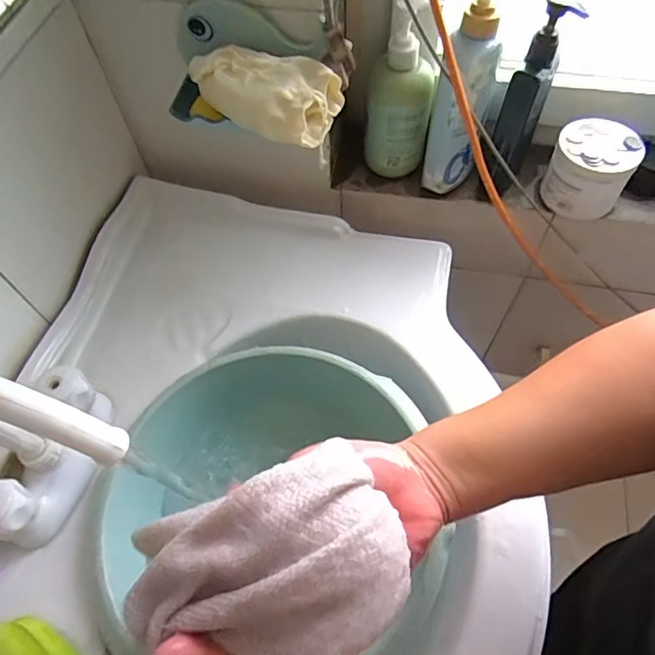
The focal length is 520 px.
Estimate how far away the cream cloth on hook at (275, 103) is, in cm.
44.2
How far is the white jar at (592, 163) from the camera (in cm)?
56.4
